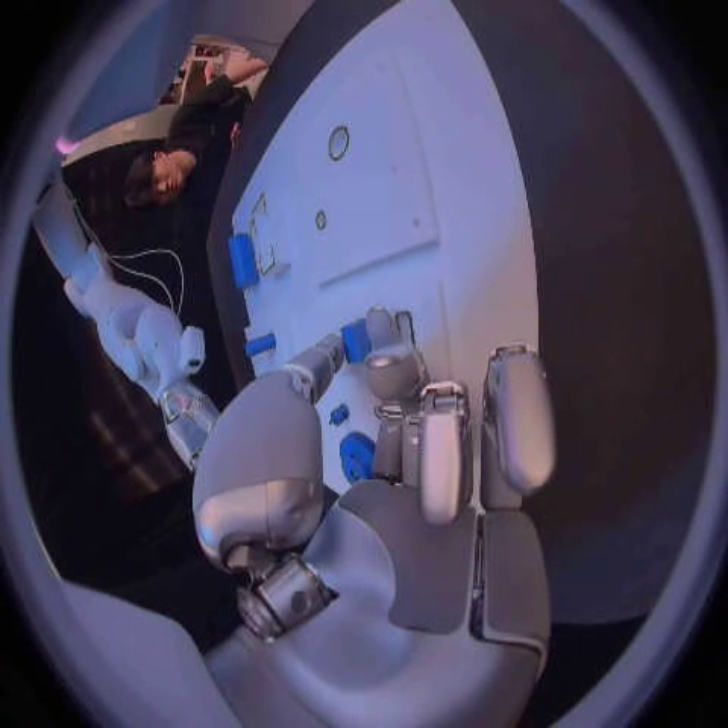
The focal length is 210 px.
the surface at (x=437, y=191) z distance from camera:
3.8 in
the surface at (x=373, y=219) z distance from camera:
4.8 in
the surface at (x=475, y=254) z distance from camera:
3.8 in
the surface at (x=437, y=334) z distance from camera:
4.7 in
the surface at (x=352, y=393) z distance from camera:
7.6 in
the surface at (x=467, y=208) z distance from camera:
3.6 in
